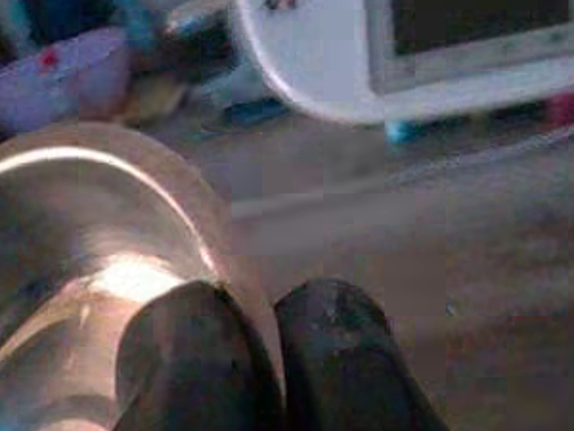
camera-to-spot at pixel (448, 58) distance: 41 cm
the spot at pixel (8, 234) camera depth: 16 cm
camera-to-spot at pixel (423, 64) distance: 41 cm
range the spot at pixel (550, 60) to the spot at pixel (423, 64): 6 cm
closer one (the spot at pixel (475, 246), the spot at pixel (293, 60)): The spot at pixel (475, 246)
